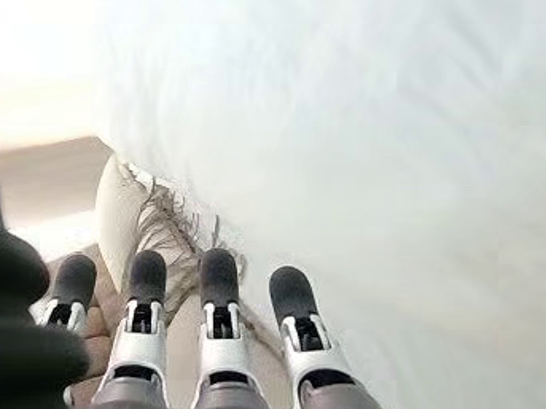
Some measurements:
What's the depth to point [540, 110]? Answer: I'd estimate 0.395 metres.
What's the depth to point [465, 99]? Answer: I'd estimate 0.437 metres.
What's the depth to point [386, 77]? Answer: I'd estimate 0.497 metres.
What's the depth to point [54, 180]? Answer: I'd estimate 2.909 metres.
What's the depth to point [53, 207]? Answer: I'd estimate 2.741 metres.
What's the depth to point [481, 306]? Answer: I'd estimate 0.470 metres.
